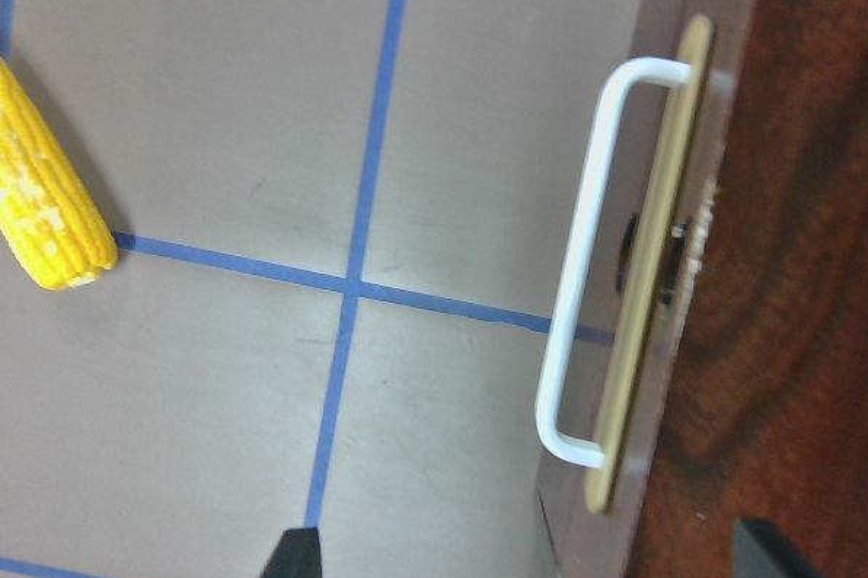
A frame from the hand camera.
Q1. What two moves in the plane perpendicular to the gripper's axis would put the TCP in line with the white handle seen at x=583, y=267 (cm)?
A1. It's 3.6 centimeters to the right and 5.5 centimeters up in the gripper's frame.

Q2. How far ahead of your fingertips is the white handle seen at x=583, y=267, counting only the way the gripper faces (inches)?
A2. Something like 5.6 inches.

